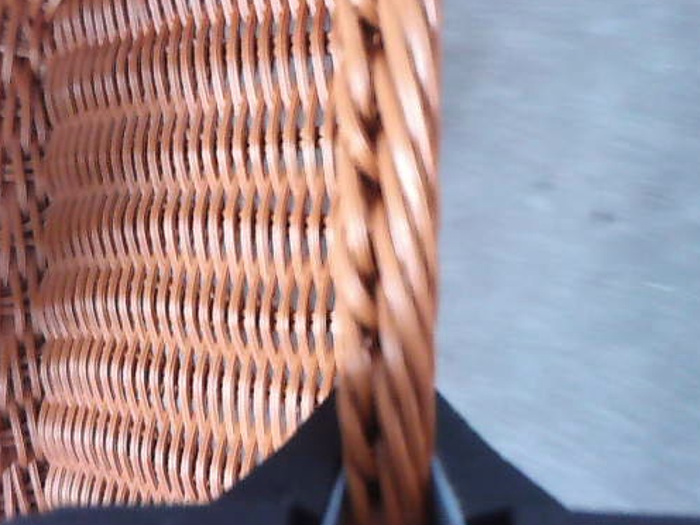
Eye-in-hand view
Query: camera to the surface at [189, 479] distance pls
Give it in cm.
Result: Estimated at 21.1 centimetres.
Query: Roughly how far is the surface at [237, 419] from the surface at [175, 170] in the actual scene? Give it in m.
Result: That's roughly 0.086 metres.
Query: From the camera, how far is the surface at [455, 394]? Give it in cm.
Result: Roughly 24.4 centimetres.
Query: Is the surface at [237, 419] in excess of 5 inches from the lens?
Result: yep
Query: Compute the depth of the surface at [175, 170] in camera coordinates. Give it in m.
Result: Maybe 0.219 metres.
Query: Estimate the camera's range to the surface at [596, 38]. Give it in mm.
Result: Roughly 228 millimetres from the viewpoint.
